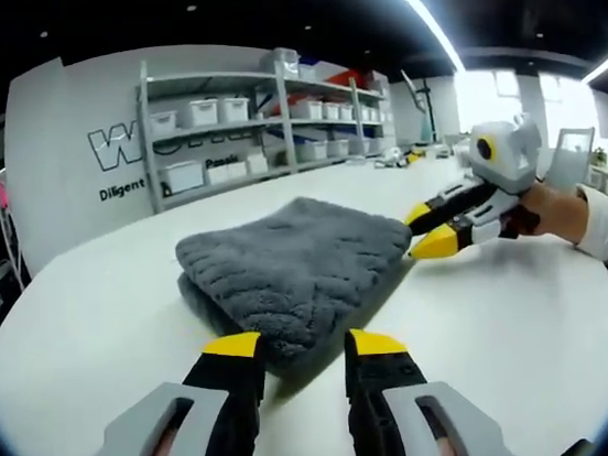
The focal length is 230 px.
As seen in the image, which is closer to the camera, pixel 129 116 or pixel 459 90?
pixel 129 116

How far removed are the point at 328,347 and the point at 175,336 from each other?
13.7 centimetres

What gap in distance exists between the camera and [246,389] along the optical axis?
6.6 cm

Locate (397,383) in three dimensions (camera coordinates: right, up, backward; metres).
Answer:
(0.034, -0.056, -0.065)

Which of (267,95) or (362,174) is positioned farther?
(267,95)

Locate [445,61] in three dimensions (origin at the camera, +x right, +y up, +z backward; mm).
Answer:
(3373, 3962, -3692)

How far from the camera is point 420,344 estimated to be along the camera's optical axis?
0.447 feet

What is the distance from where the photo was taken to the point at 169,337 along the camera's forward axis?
17.0cm

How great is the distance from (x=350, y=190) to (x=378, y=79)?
209.69 inches

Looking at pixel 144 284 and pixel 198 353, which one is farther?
pixel 144 284

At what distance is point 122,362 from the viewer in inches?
5.20

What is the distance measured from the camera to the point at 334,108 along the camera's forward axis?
344.5 centimetres

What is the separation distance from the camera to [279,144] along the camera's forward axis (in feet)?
11.02

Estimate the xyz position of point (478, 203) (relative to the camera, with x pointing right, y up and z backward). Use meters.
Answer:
(0.199, 0.029, -0.211)

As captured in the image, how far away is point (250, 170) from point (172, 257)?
2569 millimetres

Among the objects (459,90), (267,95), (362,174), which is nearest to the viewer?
(362,174)

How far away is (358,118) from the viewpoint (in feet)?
12.09

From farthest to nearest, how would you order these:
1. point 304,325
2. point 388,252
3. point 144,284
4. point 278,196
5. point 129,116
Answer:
point 129,116 > point 278,196 > point 144,284 > point 388,252 > point 304,325

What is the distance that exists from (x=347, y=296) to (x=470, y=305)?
0.12m

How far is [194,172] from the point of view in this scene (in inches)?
89.12

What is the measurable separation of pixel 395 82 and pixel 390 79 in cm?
17.2

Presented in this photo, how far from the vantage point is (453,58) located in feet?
10.11

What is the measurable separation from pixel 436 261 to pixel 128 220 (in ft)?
9.18
